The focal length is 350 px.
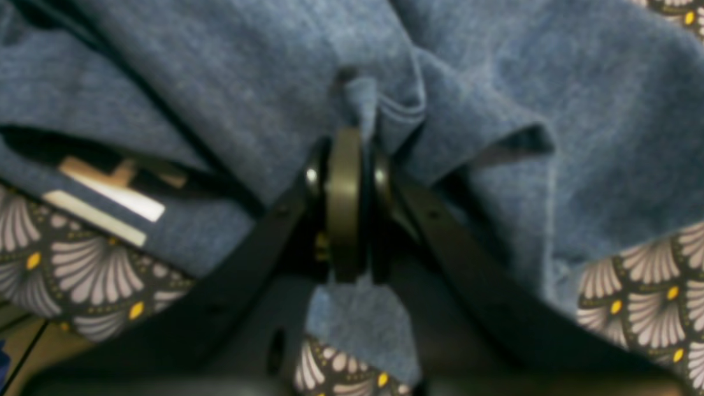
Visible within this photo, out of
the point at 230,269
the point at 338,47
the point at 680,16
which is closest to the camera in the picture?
the point at 230,269

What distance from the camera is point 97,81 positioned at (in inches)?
4.19

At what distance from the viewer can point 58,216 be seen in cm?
12.3

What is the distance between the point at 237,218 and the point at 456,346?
9.0 cm

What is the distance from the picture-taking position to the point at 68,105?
0.337 ft

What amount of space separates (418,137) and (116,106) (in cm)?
9.3

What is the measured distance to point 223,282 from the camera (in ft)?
0.209

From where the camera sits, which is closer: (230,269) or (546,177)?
(230,269)

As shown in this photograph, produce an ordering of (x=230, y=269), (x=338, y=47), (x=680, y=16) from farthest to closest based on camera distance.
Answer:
(x=680, y=16) > (x=338, y=47) > (x=230, y=269)

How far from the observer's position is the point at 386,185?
0.092 meters

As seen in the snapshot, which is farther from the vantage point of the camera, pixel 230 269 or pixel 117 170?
pixel 117 170

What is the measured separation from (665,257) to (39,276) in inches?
9.59

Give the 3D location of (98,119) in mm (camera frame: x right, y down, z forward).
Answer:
(-76, -23, 105)

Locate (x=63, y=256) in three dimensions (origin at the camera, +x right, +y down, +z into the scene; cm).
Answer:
(-10.0, 2.0, 12.3)

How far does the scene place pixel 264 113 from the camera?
4.13 inches

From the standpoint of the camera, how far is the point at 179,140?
0.111 metres

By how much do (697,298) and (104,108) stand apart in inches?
9.52

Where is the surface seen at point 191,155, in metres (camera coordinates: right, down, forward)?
(-0.051, -0.013, 0.112)

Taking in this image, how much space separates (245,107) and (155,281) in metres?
0.076

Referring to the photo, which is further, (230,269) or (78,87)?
(78,87)

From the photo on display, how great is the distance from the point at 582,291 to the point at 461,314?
114 millimetres

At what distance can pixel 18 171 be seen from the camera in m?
0.117

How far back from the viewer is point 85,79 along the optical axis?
0.105 m
